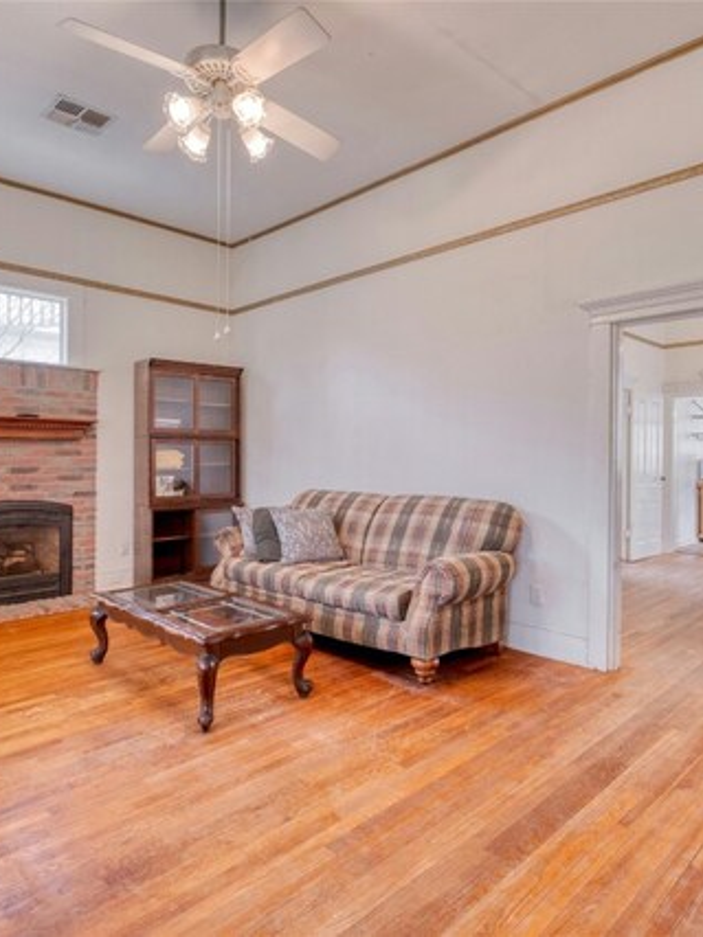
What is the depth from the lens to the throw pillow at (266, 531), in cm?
435.2
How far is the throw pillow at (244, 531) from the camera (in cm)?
436.1
